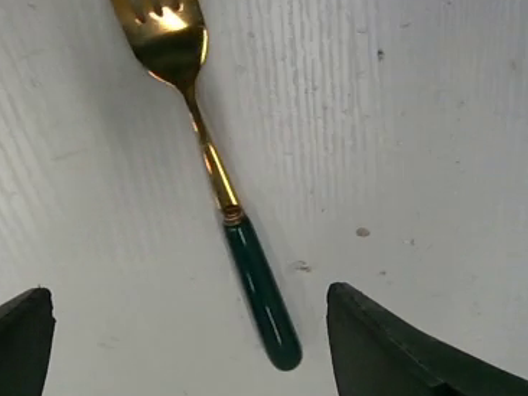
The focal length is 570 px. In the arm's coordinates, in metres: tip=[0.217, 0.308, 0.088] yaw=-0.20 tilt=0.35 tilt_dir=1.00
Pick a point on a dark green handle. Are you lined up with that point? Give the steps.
Dark green handle: at (269, 310)
Where the gripper would land: (170, 187)
Gap right in the image ≈ 0.038 m
Gap up in the image ≈ -0.059 m
Image right, in the arm's axes = (cos(yaw), sin(yaw)) = (cos(-0.20), sin(-0.20)) = (0.980, -0.199)
Image up, in the arm's axes = (-sin(yaw), cos(yaw)) = (0.199, 0.980)
Move = gap right · image right + gap up · image up = 0.038 · (0.980, -0.199) + (-0.059) · (0.199, 0.980) = (0.025, -0.065) m
Target = tip + move = (0.217, 0.308) + (0.025, -0.065) = (0.242, 0.243) m
Length of the move = √(0.025² + (-0.065)²) = 0.070 m
Lined up (within 0.02 m)? 0.070 ≥ 0.02, so no
